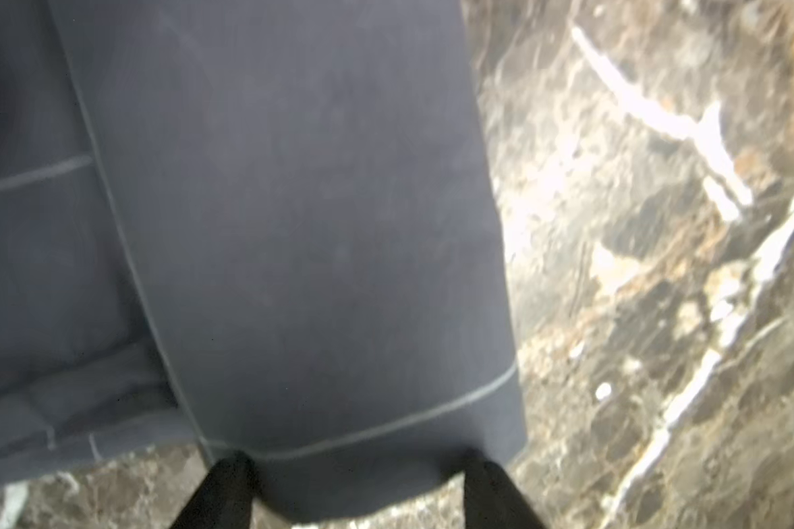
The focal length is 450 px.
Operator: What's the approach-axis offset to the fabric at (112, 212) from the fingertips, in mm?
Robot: Roughly 25 mm ahead of the tips.
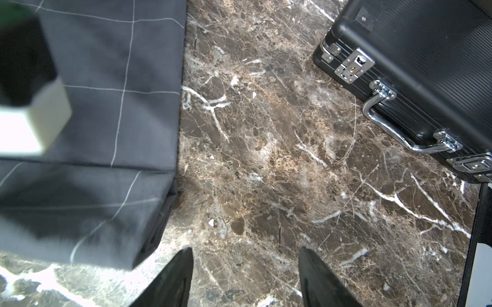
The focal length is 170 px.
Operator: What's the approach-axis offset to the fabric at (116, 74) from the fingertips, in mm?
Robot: Roughly 156 mm ahead of the tips.
